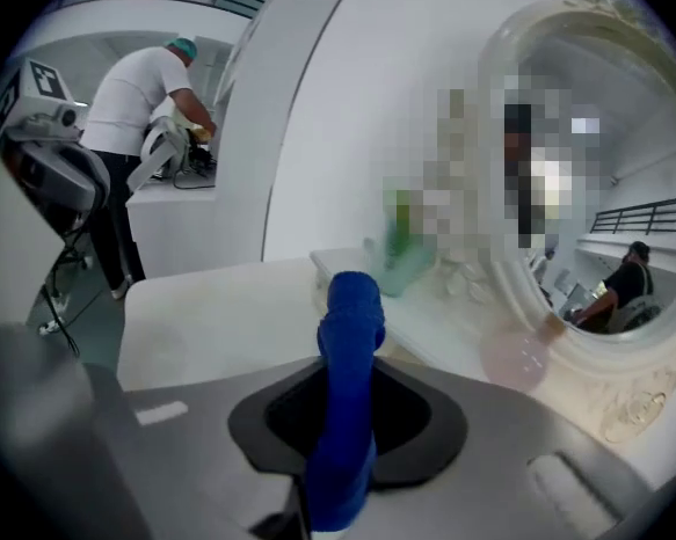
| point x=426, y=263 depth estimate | 7.6 inches |
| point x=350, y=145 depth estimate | 15.8 inches |
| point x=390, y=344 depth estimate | 8.2 inches |
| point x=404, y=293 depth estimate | 9.8 inches |
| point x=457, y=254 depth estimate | 8.8 inches |
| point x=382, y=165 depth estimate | 13.8 inches |
